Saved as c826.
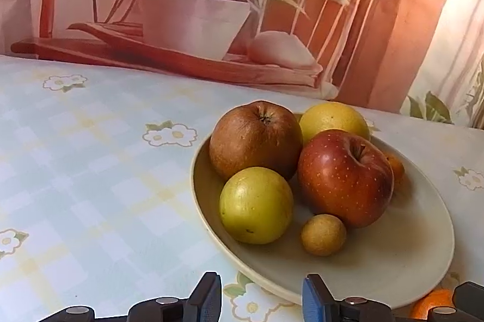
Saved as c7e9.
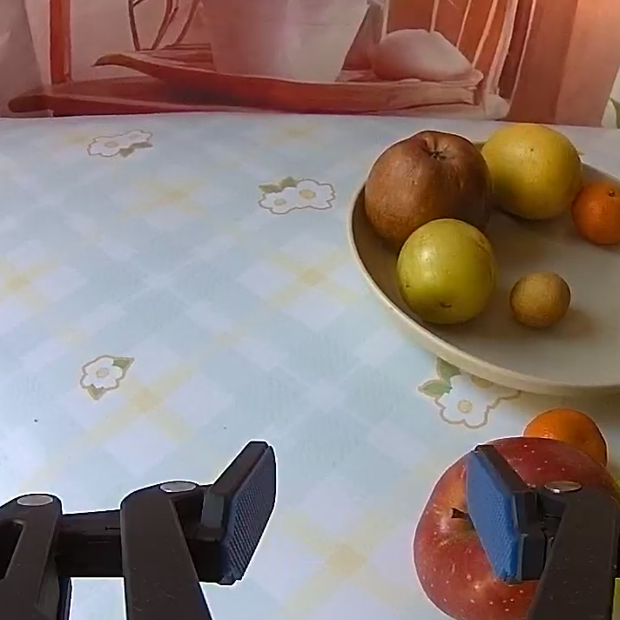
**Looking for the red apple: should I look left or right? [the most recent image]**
right

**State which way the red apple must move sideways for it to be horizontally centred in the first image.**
left

